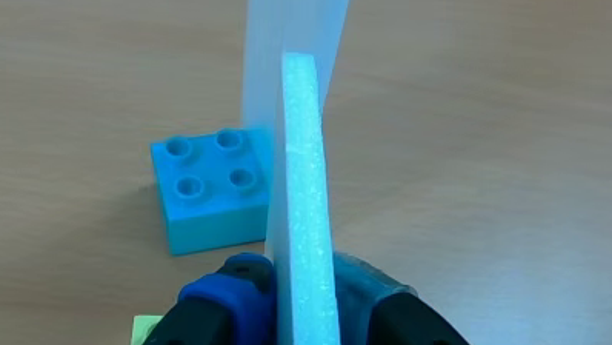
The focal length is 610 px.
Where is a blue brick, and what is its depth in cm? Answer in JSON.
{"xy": [211, 179], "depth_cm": 17.9}
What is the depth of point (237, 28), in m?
0.25
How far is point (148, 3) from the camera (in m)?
0.26
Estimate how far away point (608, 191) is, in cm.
21.7
